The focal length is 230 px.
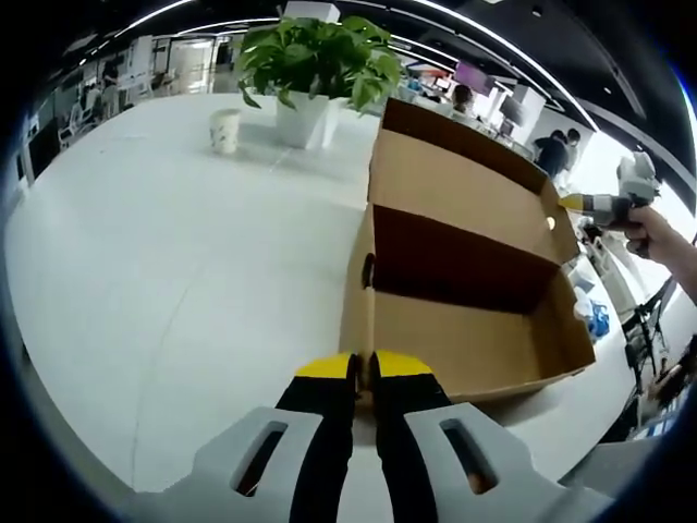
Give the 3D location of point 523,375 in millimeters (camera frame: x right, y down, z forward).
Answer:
(208, 154, 204)

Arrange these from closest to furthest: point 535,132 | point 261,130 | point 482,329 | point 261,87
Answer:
1. point 482,329
2. point 261,87
3. point 261,130
4. point 535,132

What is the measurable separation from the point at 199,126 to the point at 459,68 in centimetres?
325.6

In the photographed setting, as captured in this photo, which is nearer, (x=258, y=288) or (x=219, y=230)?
(x=258, y=288)

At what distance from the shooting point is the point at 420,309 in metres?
0.240

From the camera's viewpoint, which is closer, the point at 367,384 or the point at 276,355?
the point at 367,384

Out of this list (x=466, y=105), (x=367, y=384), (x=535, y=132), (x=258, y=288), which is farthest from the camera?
(x=535, y=132)

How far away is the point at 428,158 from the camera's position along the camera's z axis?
261 millimetres

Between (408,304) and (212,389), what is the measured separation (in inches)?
8.26

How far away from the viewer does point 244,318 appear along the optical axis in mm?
188

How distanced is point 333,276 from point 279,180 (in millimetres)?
204

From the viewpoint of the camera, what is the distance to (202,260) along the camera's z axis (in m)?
0.213

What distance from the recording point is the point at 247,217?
27.6cm

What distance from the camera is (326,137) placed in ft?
1.548

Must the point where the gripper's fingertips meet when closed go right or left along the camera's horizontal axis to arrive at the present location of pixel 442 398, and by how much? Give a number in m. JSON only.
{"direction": "right", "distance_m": 0.033}

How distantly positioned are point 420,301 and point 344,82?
39.3cm

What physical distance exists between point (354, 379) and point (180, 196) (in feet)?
1.156

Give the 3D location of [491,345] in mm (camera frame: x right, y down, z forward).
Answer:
(160, 111, 227)

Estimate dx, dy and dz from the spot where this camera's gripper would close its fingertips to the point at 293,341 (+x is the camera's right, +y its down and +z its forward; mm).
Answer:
(-55, 28, 64)

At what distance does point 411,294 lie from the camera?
0.250 m

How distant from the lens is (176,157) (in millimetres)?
336

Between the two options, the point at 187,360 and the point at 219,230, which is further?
the point at 219,230

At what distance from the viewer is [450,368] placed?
0.199 meters

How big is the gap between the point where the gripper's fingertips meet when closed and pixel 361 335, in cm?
0.8

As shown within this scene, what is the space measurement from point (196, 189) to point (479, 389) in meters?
0.464

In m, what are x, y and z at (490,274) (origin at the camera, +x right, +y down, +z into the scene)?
(0.158, 0.025, 0.243)

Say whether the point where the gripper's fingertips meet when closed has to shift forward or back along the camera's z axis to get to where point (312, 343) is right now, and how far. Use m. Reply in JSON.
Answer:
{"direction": "forward", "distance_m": 0.067}
